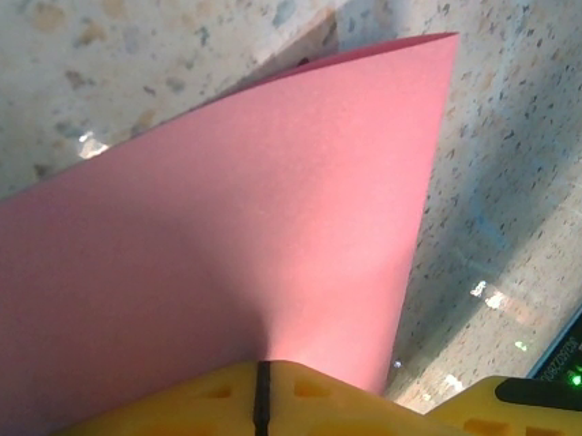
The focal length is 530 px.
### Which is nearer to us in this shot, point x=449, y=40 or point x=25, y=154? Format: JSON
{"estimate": "point x=25, y=154"}

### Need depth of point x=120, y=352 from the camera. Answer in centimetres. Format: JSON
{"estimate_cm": 6.6}

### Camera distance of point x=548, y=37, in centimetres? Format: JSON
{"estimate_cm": 12.4}

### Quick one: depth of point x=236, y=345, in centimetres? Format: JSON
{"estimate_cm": 8.3}

